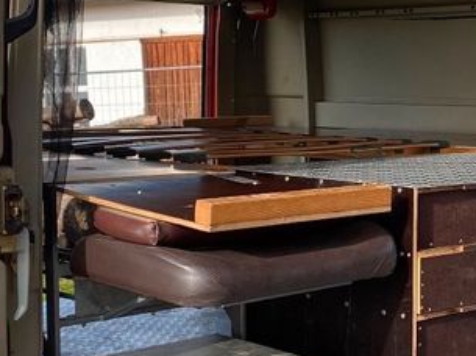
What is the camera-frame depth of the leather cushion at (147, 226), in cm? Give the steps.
Edges: (92, 215), (188, 237)
Real size parallel to the image plane ~ 22.6 cm
Size in the image = sqrt((188 - 92)**2 + (237 - 215)**2) = 98 px
Focal length ~ 1160 px
Depth = focal length * real size / size in the image = 1160 * 22.6 / 98 = 267.5 cm
